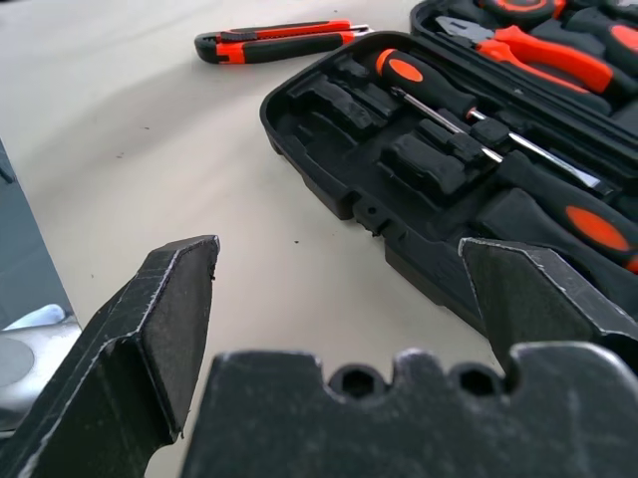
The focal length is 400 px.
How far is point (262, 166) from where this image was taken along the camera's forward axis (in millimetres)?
270

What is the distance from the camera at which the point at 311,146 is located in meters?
0.262

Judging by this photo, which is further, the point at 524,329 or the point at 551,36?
the point at 551,36

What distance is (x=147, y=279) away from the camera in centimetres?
6.8

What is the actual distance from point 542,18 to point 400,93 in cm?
14.2

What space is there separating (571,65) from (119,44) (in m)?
0.384

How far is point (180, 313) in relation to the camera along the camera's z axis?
2.84 inches

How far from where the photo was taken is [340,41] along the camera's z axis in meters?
0.333

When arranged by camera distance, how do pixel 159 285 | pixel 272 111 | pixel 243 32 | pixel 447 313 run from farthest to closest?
pixel 243 32 > pixel 272 111 > pixel 447 313 > pixel 159 285

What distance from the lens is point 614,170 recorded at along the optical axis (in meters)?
0.223

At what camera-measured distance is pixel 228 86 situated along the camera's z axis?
1.055ft

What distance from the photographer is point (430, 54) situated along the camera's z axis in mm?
284

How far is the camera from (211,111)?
0.306 meters

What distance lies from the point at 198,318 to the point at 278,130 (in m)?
0.202

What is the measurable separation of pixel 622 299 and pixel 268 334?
0.562 ft

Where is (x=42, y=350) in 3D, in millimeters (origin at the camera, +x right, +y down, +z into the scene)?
(-263, 104, 366)

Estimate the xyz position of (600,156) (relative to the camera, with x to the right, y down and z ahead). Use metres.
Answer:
(0.165, -0.049, 0.227)

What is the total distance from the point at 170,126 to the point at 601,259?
0.959 ft

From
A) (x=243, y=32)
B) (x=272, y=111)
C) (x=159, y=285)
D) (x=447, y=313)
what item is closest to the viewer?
(x=159, y=285)

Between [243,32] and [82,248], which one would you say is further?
[243,32]

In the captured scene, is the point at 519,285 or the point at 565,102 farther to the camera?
the point at 565,102

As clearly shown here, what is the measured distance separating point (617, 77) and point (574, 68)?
0.026 meters

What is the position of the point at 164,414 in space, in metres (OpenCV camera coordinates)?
(-0.025, 0.029, 0.064)
